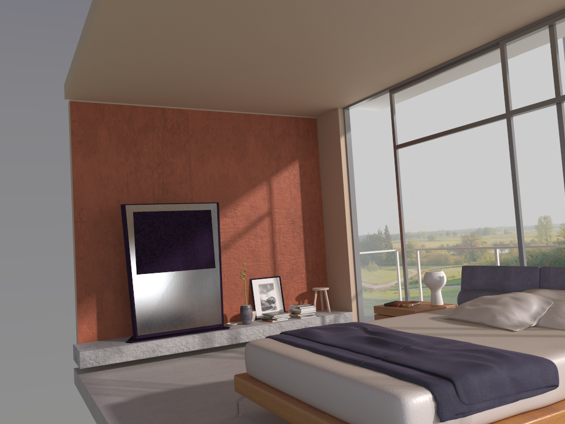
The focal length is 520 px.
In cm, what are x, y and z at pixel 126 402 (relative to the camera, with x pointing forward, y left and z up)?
(450, 135, -165)

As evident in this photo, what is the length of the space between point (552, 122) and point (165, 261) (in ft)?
70.6

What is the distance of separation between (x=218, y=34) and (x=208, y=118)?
8.29 feet

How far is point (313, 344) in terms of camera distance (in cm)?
358

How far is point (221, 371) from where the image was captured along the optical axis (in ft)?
17.6

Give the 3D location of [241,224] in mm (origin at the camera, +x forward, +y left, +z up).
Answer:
(7121, 565, -168)

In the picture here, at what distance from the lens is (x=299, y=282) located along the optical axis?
7478 millimetres

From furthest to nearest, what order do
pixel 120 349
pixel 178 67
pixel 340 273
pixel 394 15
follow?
1. pixel 340 273
2. pixel 120 349
3. pixel 178 67
4. pixel 394 15

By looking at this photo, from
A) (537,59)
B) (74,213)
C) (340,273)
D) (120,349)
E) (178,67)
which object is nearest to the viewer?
(178,67)

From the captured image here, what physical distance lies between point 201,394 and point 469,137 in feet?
69.9

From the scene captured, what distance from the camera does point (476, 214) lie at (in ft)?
75.3

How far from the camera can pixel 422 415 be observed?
238 centimetres

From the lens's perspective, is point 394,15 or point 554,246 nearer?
point 394,15

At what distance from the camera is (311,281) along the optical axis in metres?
7.57

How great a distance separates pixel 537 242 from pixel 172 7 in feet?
72.7

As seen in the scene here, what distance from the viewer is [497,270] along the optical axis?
15.2ft

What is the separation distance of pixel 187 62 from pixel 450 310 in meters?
3.51

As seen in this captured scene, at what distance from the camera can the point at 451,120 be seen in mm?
23360

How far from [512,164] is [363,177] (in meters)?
19.2

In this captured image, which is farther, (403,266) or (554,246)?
(403,266)

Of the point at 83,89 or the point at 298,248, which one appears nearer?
the point at 83,89

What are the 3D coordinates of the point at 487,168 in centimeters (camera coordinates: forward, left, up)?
(2295, -919, 195)

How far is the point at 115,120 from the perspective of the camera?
253 inches
